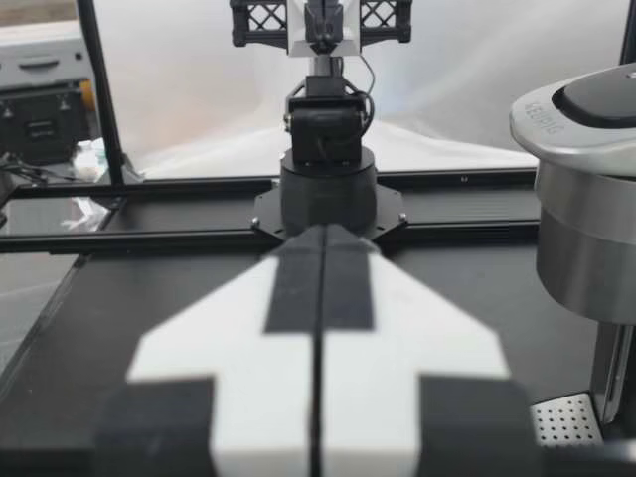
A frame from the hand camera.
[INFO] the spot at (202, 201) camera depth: 935 millimetres.
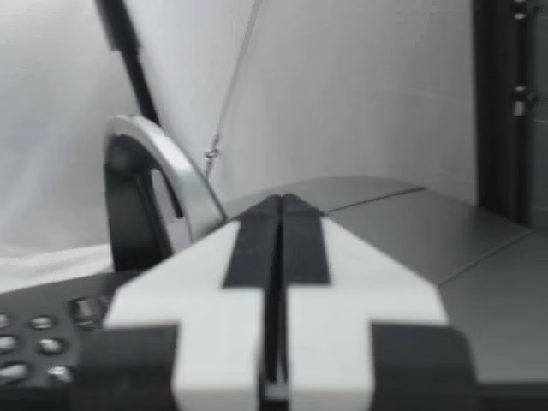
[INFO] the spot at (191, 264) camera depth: 80 millimetres.
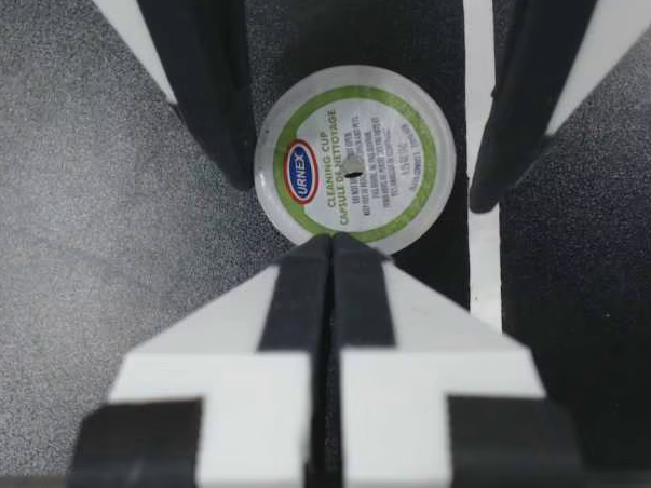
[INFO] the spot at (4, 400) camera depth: 202 millimetres.
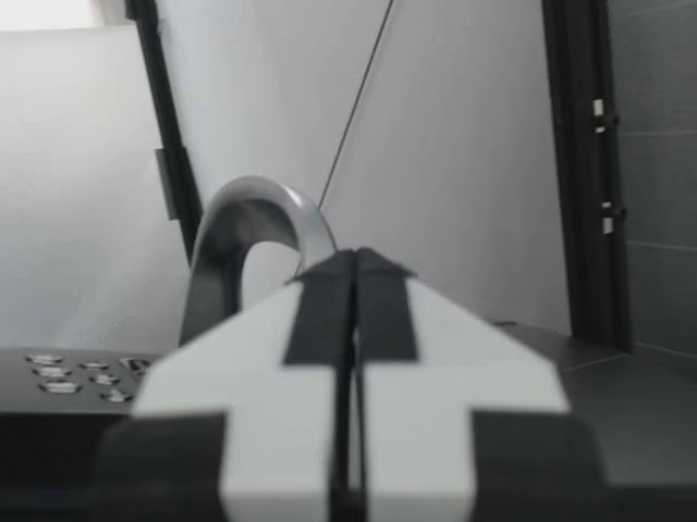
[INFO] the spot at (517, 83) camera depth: 353 millimetres.
